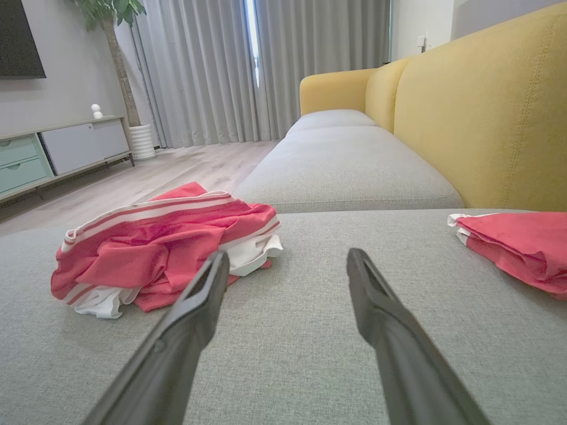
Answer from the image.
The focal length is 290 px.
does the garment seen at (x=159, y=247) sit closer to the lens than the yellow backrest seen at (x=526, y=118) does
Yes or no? yes
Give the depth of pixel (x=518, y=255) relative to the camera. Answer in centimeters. about 25.6cm
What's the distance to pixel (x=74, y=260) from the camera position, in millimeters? about 263mm
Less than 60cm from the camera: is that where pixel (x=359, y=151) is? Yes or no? no
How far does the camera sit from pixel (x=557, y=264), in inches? about 8.8in
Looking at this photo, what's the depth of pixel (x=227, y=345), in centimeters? about 22.8cm
